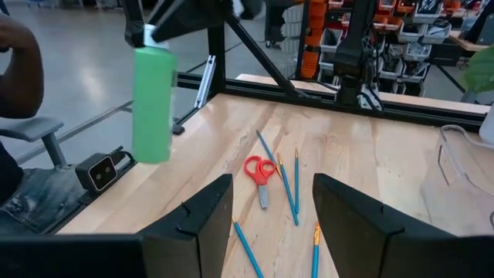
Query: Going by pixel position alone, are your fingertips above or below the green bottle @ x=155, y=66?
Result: Below
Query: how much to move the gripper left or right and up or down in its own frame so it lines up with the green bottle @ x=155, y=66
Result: Left by 11.2 centimetres, up by 3.6 centimetres
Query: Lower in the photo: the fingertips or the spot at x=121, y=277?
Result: The spot at x=121, y=277
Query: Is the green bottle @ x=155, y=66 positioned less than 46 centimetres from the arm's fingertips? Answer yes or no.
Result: Yes
